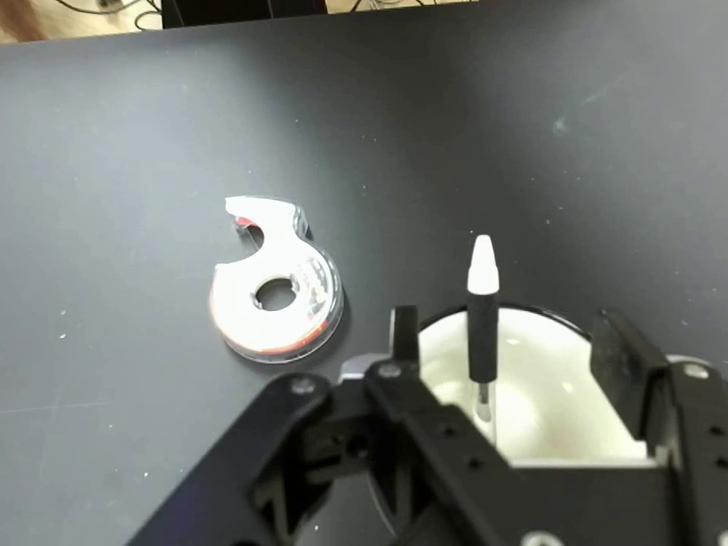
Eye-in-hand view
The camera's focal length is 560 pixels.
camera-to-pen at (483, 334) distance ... 18.4 centimeters
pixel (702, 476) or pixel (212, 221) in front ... pixel (702, 476)
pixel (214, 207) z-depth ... 32.4 centimeters
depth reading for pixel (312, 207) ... 32.2 centimeters
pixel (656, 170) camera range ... 32.9 centimeters
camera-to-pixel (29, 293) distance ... 30.3 centimeters
